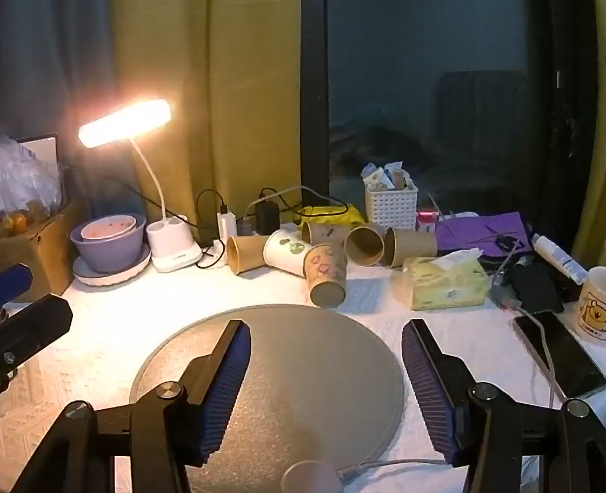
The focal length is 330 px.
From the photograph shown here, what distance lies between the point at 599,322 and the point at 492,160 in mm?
756

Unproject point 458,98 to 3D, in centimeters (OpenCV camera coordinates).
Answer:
(43.2, -41.7, 79.5)

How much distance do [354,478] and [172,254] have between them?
0.539 m

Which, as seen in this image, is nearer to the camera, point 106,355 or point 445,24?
point 106,355

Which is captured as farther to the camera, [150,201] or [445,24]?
[445,24]

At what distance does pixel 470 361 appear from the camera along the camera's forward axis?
0.349m

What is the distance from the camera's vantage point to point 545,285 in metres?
0.422

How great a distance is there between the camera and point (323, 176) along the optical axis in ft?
2.434

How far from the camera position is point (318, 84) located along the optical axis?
0.654 meters

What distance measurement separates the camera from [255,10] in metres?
0.489

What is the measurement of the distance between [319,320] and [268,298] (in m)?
0.103

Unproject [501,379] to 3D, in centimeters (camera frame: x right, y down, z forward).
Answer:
(22.6, 15.6, 31.2)

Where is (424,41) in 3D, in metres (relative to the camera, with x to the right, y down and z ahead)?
(0.304, -0.527, 0.700)

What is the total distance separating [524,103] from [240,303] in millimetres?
1058

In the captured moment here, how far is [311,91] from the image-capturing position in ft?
2.151

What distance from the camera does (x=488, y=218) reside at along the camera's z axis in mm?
631

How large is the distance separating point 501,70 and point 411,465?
105.2cm

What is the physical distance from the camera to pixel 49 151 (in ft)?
1.794

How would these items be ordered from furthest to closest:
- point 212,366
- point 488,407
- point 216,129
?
point 216,129, point 212,366, point 488,407

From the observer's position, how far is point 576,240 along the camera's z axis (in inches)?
33.07

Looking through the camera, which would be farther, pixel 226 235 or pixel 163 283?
pixel 226 235

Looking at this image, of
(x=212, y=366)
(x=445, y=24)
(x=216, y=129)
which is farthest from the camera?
(x=445, y=24)

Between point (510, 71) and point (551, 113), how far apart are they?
198mm
